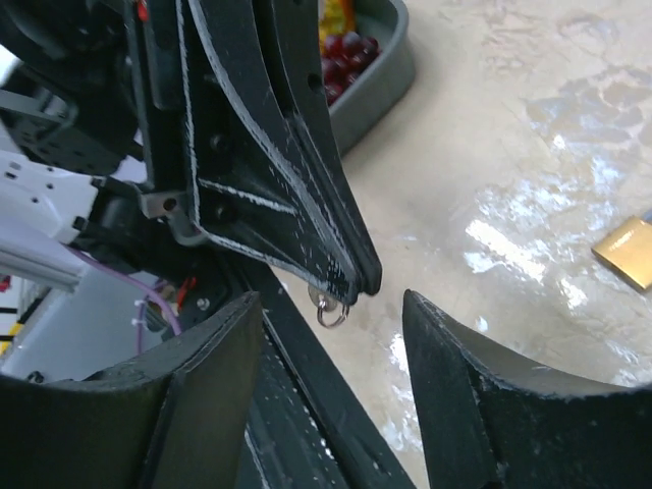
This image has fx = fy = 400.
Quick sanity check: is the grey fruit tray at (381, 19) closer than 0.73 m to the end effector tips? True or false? True.
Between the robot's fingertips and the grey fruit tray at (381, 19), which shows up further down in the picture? The robot's fingertips.
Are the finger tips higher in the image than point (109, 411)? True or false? True.
